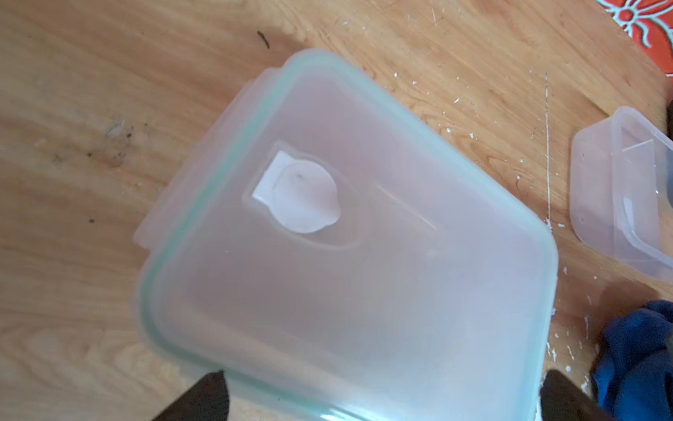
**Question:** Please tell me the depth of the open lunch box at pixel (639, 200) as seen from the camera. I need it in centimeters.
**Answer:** approx. 35.5 cm

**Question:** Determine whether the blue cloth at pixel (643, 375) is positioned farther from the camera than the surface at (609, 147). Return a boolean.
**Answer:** false

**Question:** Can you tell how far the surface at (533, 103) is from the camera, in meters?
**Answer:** approx. 0.315 m

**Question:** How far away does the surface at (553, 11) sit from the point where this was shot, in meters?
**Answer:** approx. 0.363 m

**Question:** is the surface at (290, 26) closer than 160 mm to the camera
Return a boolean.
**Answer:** false

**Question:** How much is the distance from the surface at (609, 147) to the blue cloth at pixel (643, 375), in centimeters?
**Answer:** approx. 19.9 cm

